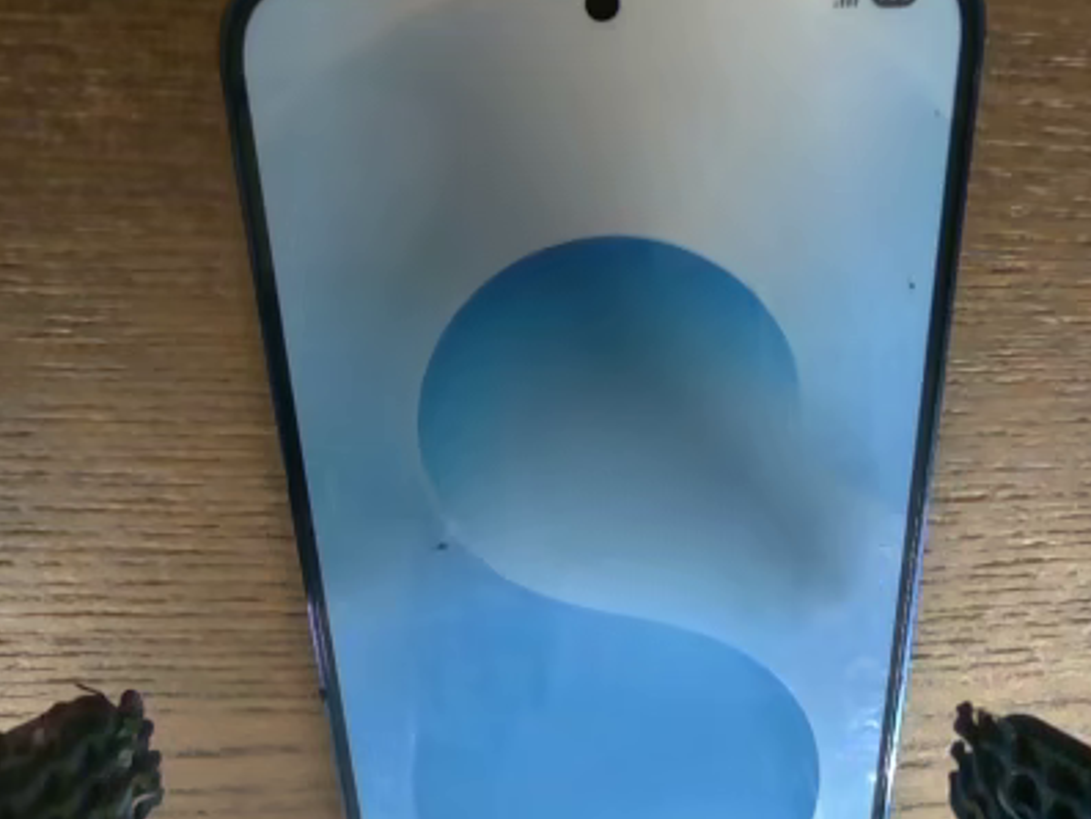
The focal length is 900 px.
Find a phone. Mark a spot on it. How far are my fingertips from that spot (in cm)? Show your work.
Where the fingertips would meet: at (563, 754), depth ≈ 9.5 cm
Phone: at (605, 152), depth ≈ 9.2 cm
Ahead = object depth - fingertip depth = 9.2 - 9.5 = -0.3 cm
Right of the fingertips ≈ 0.4 cm
Down from the fingertips ≈ -6.3 cm
Distance = √(ahead² + right² + down²) = √((-0.3)² + 0.4² + (-6.3)²) = 6.3 cm
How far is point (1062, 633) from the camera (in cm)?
12.6
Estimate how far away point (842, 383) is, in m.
0.101
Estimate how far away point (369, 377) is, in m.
0.100
